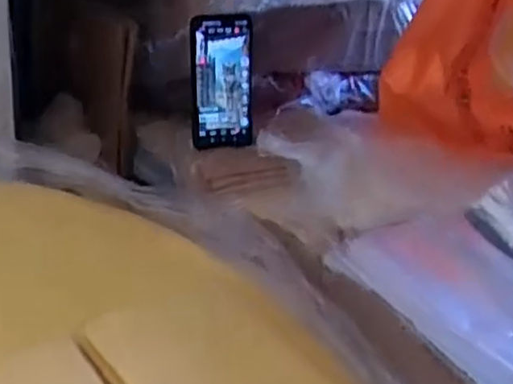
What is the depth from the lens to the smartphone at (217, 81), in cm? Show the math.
Edge pixels: (221, 14), (221, 147)
Actual span across the line of sight ≈ 16.0 cm
Apparent span = 147 − 14 = 133 px
Focal length ≈ 640 px
Distance = focal length × actual span ÷ apparent span = 640 × 16.0 ÷ 133 = 77.0 cm
